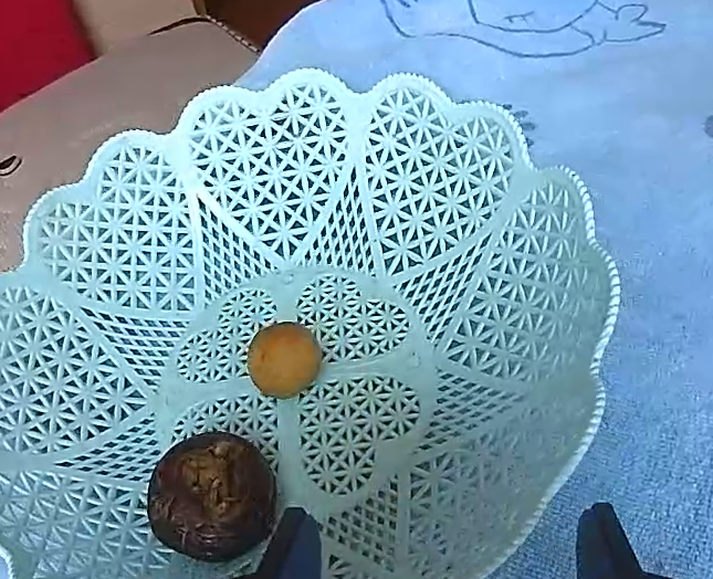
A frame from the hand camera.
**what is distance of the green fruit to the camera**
not in the image

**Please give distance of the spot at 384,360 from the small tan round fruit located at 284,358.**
around 3.5 cm

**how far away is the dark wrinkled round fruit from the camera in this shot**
around 18.8 cm

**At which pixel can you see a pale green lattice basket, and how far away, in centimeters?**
190,196, 27.2 cm

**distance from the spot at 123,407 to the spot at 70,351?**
around 2.9 cm

